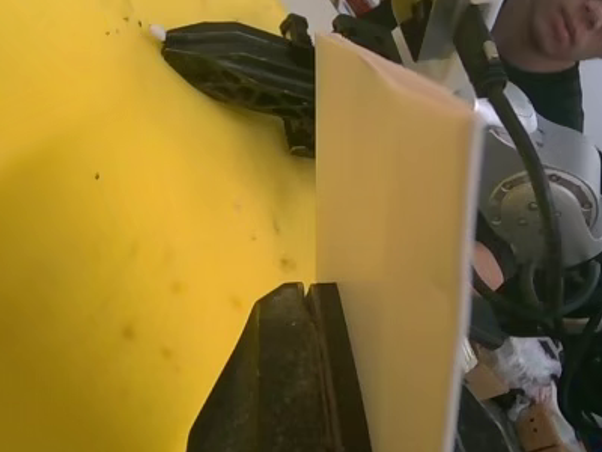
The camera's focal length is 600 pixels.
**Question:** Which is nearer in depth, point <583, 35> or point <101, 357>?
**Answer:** point <101, 357>

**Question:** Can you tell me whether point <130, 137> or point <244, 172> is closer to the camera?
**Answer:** point <130, 137>

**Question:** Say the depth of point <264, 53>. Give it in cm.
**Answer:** around 26.0 centimeters

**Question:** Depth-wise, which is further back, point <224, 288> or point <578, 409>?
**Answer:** point <578, 409>

